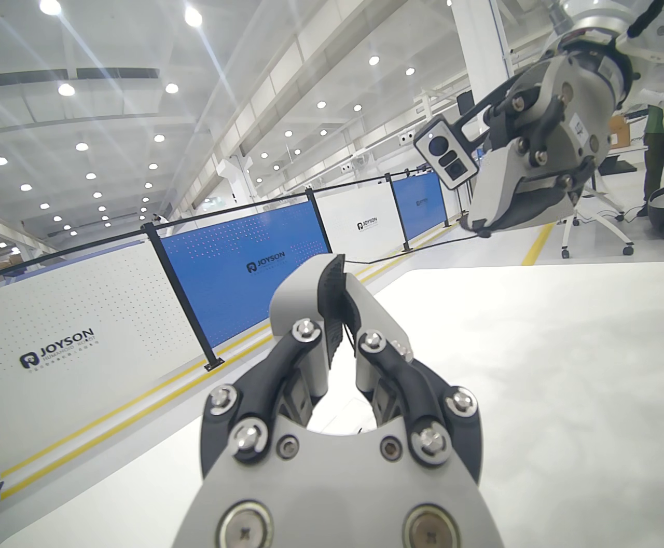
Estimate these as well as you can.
Please report the distance between the lens and the point at <163, 275>. Report lengths in metres. Answer in JSON.
Answer:
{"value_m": 1.76}
What's the spatial distance between the point at <163, 275> and the point at <212, 227>? Report lengths in metres. Answer in JSON.
Answer:
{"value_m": 0.52}
In this photo, does the point at <405, 215> lie less than 2 meters from the point the shot was taken from? Answer in JSON.
Answer:
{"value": false}
